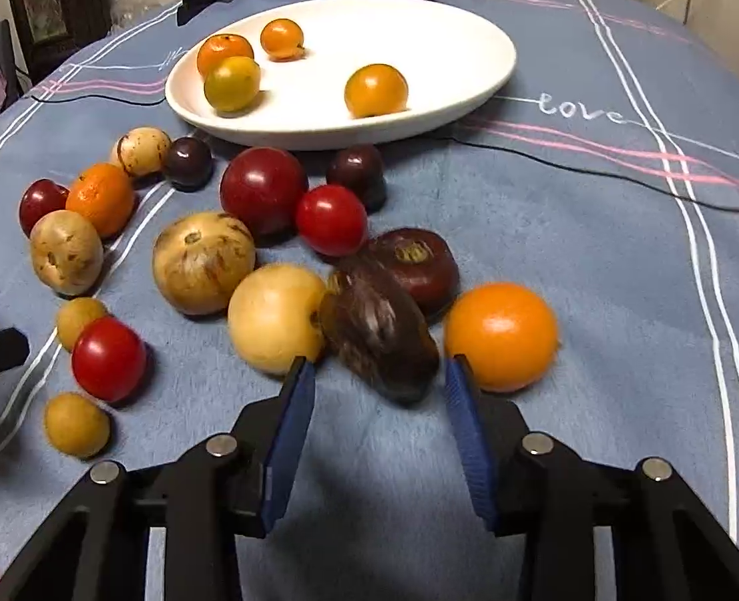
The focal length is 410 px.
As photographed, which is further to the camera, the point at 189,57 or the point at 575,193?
the point at 189,57

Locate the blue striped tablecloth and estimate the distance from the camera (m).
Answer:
(619, 242), 0.173 m

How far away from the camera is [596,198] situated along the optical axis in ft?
0.62

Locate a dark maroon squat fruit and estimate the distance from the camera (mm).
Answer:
(417, 265), 150 mm

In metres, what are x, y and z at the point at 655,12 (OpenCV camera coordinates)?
(0.443, -0.433, 0.398)

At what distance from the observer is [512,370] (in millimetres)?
119

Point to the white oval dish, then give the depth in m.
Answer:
(472,93), 0.194 m

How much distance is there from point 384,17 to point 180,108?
223mm

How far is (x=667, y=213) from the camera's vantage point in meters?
0.18

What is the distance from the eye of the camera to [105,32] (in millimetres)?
1067

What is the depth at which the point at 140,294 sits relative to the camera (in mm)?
174

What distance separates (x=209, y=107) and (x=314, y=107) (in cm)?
7.9

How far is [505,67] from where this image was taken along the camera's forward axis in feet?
0.73

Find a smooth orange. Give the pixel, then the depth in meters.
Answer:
(502,334), 0.119 meters

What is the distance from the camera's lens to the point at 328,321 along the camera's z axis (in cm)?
12.4

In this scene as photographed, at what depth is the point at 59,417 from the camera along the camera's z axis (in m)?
0.12

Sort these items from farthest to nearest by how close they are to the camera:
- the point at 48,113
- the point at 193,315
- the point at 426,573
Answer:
the point at 48,113
the point at 193,315
the point at 426,573

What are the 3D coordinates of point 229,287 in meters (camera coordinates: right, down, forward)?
(-0.054, -0.004, 0.152)

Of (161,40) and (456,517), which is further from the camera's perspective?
(161,40)

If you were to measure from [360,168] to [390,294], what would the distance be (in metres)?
0.08

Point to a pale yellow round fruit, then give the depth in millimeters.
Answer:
(276, 318), 130 millimeters

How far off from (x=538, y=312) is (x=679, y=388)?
0.08 metres
